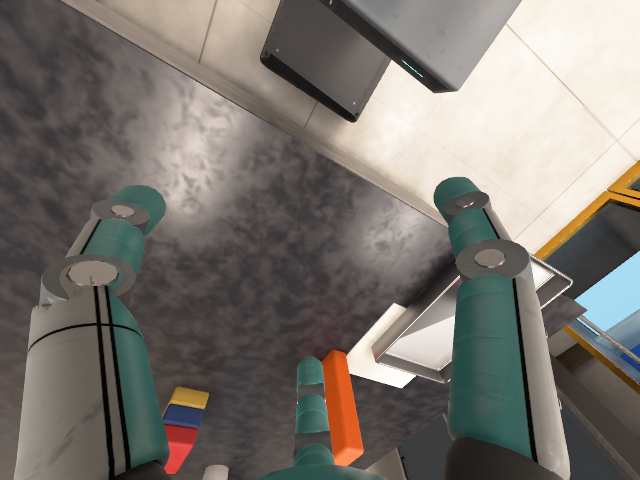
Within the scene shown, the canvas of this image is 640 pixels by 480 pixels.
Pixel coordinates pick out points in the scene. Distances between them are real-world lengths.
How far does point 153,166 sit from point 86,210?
0.167 meters

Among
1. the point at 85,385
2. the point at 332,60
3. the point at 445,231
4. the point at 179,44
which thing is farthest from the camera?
the point at 179,44

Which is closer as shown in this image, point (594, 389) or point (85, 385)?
point (85, 385)

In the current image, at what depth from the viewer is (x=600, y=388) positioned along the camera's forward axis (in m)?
2.207

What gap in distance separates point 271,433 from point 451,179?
1136mm

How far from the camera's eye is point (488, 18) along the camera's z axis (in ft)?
1.117

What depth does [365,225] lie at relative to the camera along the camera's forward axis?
516 millimetres

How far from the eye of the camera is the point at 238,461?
1010mm

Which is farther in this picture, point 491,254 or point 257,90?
point 257,90

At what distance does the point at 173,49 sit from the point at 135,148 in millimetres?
928

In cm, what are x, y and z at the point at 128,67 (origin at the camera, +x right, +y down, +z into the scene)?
(-28.5, -25.6, 35.9)

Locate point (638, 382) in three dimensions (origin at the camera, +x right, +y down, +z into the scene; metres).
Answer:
(1.585, 0.709, 1.202)

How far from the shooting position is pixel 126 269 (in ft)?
0.222

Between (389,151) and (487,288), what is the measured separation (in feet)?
4.748

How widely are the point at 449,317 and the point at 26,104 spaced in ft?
3.136

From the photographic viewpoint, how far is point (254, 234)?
0.507 metres

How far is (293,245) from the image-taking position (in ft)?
1.728

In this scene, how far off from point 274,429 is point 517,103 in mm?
1935

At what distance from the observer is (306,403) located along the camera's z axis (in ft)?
0.445

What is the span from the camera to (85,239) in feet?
0.230

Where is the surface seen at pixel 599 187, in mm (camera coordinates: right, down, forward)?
(1823, -342, 1576)

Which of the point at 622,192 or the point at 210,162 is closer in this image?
the point at 210,162

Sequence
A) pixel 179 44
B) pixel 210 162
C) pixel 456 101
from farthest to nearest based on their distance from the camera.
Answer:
pixel 456 101
pixel 179 44
pixel 210 162
